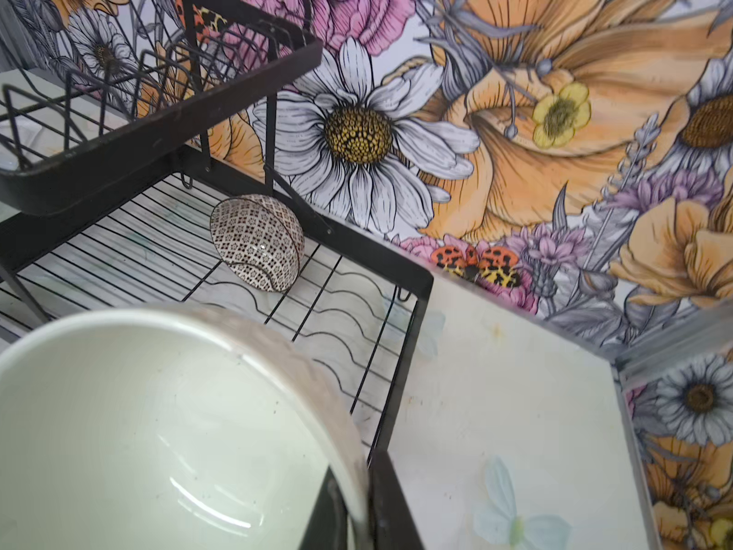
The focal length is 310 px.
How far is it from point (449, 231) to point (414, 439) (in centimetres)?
30.4

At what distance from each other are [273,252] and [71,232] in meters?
0.232

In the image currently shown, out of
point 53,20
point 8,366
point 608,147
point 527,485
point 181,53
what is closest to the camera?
point 8,366

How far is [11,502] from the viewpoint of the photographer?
89mm

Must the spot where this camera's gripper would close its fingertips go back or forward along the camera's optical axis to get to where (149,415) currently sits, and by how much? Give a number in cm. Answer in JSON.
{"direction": "forward", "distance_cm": 1.9}

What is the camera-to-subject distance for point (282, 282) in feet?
1.234

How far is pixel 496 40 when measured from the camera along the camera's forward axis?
0.348 m

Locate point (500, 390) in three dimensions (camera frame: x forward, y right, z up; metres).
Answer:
(0.414, 0.181, -0.147)

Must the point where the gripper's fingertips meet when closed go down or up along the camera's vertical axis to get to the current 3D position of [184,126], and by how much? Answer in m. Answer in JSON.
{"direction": "up", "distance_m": 0.127}

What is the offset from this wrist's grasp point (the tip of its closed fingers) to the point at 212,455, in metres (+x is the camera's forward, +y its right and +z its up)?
(0.028, -0.059, -0.013)

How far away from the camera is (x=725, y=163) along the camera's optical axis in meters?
0.350

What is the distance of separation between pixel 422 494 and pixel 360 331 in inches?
7.05

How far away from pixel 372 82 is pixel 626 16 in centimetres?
25.8

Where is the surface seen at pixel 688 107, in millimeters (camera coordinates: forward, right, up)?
(332, 328, 160)

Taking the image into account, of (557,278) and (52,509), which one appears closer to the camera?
(52,509)

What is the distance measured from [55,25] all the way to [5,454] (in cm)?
73.1

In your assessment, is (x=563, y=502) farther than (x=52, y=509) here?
Yes

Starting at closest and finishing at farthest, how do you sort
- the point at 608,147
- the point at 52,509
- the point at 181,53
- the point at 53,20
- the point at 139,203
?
the point at 52,509 < the point at 608,147 < the point at 139,203 < the point at 181,53 < the point at 53,20

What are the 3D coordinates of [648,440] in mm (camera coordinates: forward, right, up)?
(470, 434, -239)

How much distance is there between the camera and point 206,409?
11.5 cm

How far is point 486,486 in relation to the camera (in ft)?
1.089

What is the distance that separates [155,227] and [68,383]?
0.384 meters

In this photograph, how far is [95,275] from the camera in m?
0.349

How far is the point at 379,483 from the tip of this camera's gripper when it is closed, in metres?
0.019

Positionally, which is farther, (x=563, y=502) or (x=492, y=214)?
(x=492, y=214)

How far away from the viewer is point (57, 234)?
33.1cm

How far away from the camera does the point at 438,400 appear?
37.8cm
